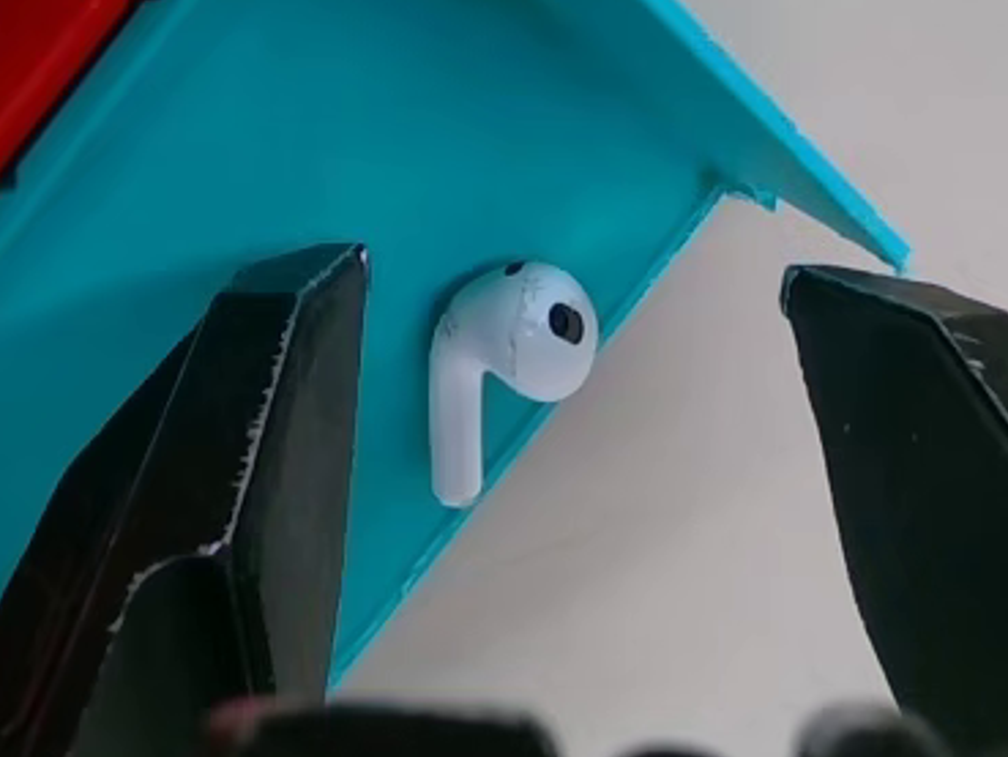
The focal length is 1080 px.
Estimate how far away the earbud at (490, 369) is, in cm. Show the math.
Physical size ~ 2.4 cm
Opposite edges: (430, 436), (573, 278)
Size in pixels = sqrt((573 - 430)**2 + (436 - 278)**2) = 213 px
Distance = focal length * physical size / size in pixels = 1080 * 2.4 / 213 = 12.2 cm
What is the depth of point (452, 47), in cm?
10.8
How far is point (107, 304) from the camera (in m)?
0.10
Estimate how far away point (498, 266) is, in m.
0.12
